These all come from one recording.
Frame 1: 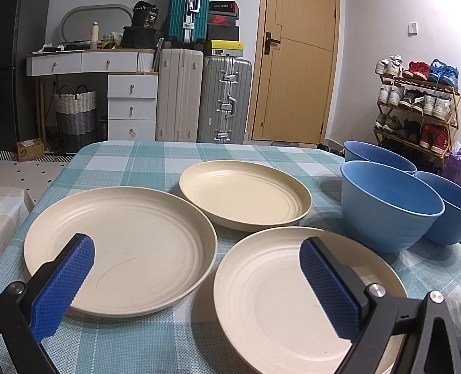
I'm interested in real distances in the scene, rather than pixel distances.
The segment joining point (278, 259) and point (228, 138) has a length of 192.2 cm.
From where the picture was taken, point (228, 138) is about 214.2 cm away.
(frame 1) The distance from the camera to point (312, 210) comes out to 44.2 cm.
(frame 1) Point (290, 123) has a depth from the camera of 292.9 cm.
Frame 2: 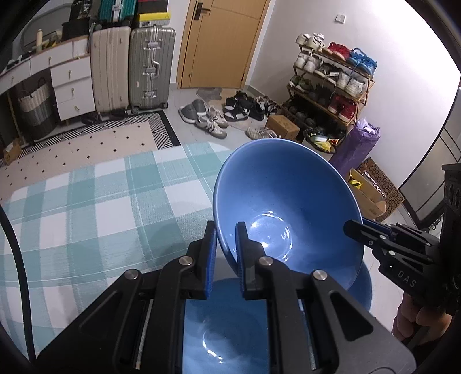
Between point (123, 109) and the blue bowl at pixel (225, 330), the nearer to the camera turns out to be the blue bowl at pixel (225, 330).
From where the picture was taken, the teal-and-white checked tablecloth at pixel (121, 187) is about 37.1 cm away.
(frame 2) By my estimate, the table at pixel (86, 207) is 30.8 cm from the camera.
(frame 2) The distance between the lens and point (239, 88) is 264.3 cm.
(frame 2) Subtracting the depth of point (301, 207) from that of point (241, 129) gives 152.5 cm.
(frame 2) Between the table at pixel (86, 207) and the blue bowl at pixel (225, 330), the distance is 38.0 cm.
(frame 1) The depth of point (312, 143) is 314.4 cm.
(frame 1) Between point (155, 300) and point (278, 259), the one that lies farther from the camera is point (278, 259).
